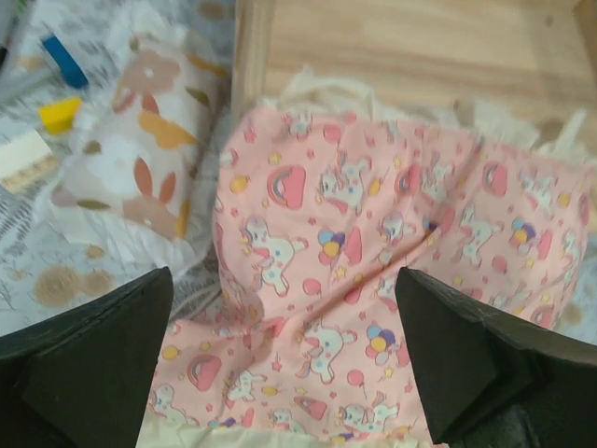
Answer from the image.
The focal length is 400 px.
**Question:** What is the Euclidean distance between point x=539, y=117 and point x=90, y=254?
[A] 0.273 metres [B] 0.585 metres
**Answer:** B

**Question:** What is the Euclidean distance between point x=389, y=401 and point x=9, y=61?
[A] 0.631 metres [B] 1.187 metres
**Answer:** A

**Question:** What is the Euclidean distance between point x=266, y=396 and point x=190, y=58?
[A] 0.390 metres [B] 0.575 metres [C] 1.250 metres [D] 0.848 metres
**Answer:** A

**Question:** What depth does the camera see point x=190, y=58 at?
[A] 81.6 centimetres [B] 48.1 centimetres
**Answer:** B

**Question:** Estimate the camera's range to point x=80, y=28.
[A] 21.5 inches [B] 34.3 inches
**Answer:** A

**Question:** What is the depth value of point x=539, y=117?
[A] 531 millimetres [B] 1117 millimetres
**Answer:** A

